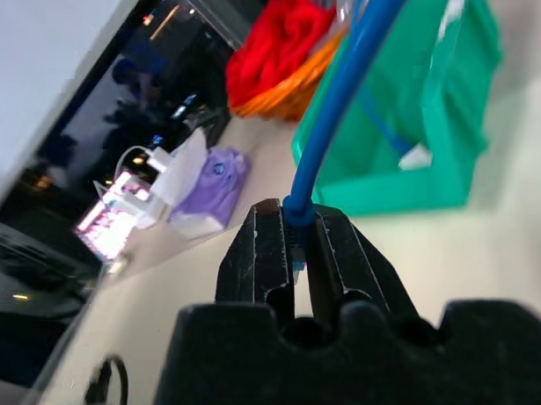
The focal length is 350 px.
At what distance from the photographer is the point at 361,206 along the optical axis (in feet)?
0.79

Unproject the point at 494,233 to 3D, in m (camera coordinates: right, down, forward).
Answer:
(0.124, 0.017, 0.194)

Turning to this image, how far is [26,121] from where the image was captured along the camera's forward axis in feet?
2.72

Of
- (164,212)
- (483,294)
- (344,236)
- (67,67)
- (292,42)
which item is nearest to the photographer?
(344,236)

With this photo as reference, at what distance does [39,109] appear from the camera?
2.678 feet

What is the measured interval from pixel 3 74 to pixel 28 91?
0.175 ft

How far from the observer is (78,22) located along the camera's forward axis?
2.485 feet

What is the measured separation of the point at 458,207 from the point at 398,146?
8.1 cm

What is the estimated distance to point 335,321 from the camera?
68mm

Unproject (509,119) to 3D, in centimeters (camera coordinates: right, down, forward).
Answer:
(15.3, -5.4, 22.5)

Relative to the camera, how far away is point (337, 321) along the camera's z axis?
0.07 meters

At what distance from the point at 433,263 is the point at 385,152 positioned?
10.8cm

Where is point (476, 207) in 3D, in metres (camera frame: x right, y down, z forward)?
(0.124, 0.003, 0.211)

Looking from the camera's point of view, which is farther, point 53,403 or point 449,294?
point 53,403

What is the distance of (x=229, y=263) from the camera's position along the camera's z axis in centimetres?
7.6

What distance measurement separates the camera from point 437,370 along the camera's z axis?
0.163 feet

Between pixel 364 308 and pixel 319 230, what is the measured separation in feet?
0.09

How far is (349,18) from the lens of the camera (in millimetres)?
304

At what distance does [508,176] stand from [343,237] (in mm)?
175

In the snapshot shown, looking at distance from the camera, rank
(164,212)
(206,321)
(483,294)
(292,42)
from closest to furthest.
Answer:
(206,321) → (483,294) → (292,42) → (164,212)

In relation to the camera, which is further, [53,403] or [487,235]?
[53,403]

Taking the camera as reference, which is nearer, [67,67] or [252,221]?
[252,221]

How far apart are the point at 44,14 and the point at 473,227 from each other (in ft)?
2.94
